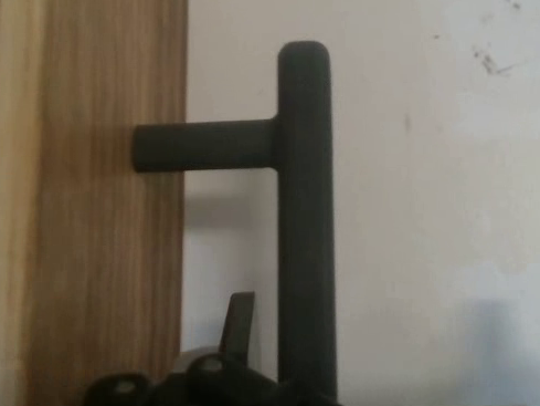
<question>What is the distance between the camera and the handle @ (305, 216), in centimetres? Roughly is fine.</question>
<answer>18</answer>
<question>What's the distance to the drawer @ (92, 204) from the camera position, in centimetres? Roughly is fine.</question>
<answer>15</answer>
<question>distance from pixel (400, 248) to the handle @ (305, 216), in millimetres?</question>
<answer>72</answer>
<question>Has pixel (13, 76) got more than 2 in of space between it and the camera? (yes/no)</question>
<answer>yes</answer>
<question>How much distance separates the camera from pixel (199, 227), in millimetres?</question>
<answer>249</answer>
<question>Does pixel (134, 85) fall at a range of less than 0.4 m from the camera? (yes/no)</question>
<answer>yes</answer>
